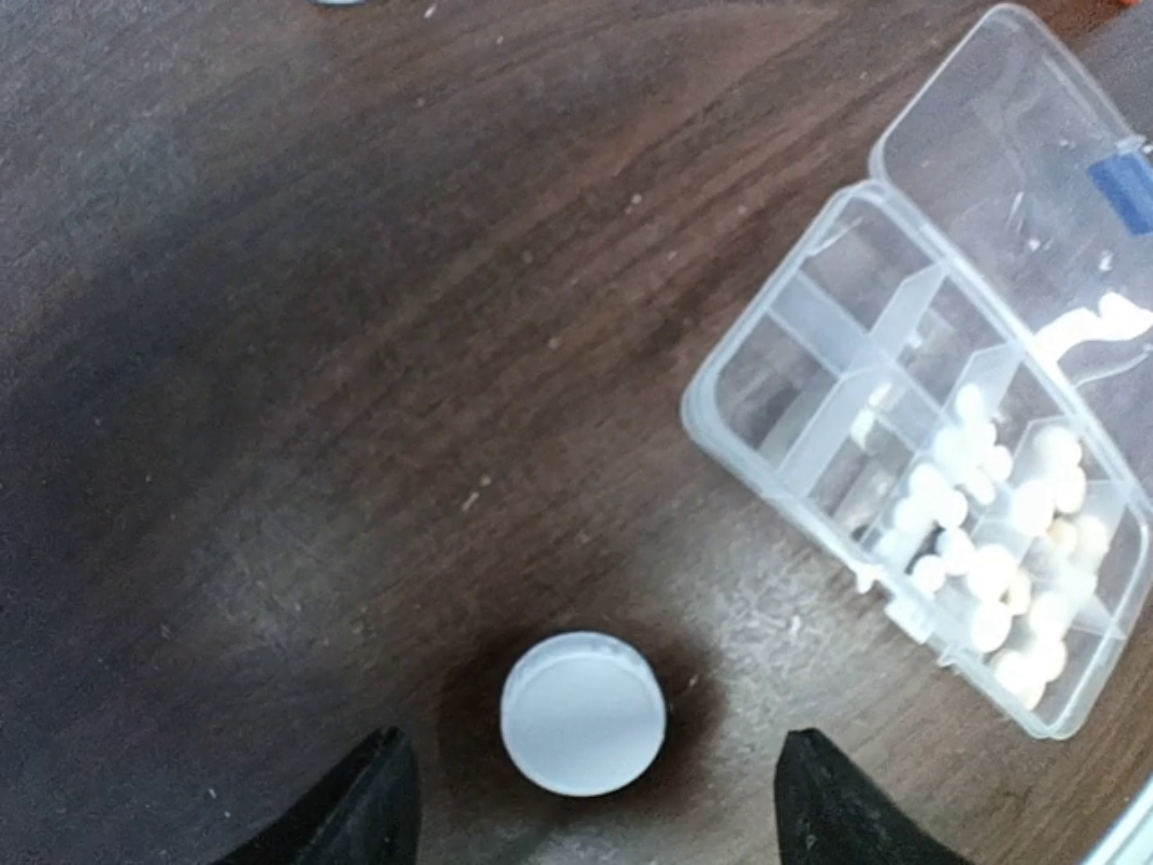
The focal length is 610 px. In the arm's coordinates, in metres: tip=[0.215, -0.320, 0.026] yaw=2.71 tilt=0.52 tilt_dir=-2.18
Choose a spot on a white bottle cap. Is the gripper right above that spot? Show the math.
White bottle cap: pixel (582, 703)
Spot straight below the gripper: (595, 748)
Gap right in the image ≈ -0.003 m
Gap up in the image ≈ 0.009 m
Image right, in the arm's axes = (cos(yaw), sin(yaw)) = (cos(2.71), sin(2.71)) = (-0.908, 0.418)
Image up, in the arm's axes = (-sin(yaw), cos(yaw)) = (-0.418, -0.908)
Move = gap right × image right + gap up × image up = -0.003 × (-0.908, 0.418) + 0.009 × (-0.418, -0.908) = (-0.001, -0.009) m
Goal = tip + move = (0.215, -0.320) + (-0.001, -0.009) = (0.214, -0.329) m
Length of the move = √((-0.001)² + (-0.009)²) = 0.009 m
Lined up (within 0.02 m)? 0.009 < 0.02, so yes
